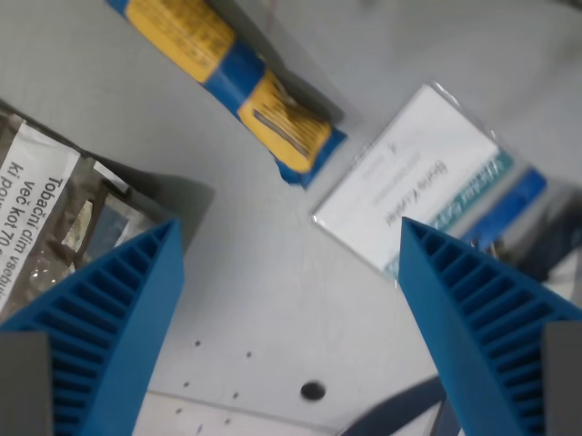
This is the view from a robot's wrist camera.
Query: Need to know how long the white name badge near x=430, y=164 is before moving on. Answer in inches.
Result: I make the white name badge near x=430, y=164 about 4.1 inches.
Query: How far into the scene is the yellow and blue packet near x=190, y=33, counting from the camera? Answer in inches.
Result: The camera is 10.4 inches from the yellow and blue packet near x=190, y=33.
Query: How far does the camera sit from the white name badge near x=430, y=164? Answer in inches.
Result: 12.9 inches or so.
